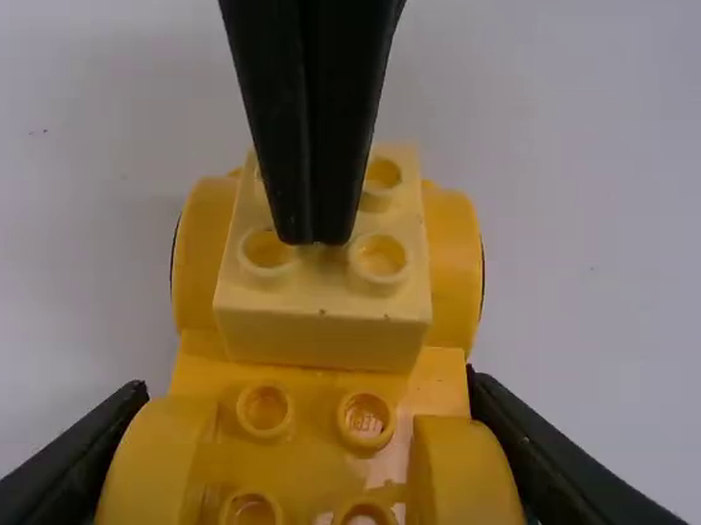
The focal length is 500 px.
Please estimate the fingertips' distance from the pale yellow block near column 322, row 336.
2.8 centimeters.
